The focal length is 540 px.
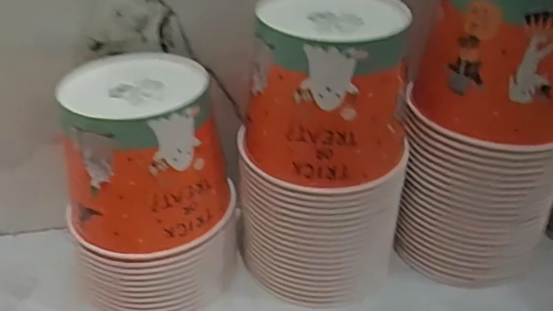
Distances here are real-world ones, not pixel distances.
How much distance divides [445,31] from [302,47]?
153 millimetres

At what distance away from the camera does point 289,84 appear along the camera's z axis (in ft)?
1.449

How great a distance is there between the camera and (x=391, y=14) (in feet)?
1.526

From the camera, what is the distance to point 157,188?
46.1 centimetres

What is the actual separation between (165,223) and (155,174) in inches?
2.05

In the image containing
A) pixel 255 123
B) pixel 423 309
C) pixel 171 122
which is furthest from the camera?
pixel 423 309

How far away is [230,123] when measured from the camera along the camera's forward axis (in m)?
0.606

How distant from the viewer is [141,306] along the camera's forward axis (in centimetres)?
52.3

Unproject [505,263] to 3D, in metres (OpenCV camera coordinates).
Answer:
(0.220, 0.104, 0.528)

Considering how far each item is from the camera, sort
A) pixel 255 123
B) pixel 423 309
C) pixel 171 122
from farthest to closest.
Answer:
pixel 423 309, pixel 255 123, pixel 171 122

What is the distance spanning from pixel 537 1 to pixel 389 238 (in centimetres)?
25.8

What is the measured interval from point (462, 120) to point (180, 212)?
268 mm

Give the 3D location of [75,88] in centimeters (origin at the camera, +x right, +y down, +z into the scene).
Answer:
(-17.9, -5.9, 48.0)

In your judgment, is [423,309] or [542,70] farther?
[423,309]

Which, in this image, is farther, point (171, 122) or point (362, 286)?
point (362, 286)

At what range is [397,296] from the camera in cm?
57.7

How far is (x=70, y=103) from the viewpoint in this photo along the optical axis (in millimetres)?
450

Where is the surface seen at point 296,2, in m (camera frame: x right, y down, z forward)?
(0.018, -0.139, 0.496)

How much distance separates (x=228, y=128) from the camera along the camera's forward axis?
60.8 cm

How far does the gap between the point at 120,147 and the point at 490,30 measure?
319mm

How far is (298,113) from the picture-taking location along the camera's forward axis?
1.480 ft

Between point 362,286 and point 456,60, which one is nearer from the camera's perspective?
point 456,60
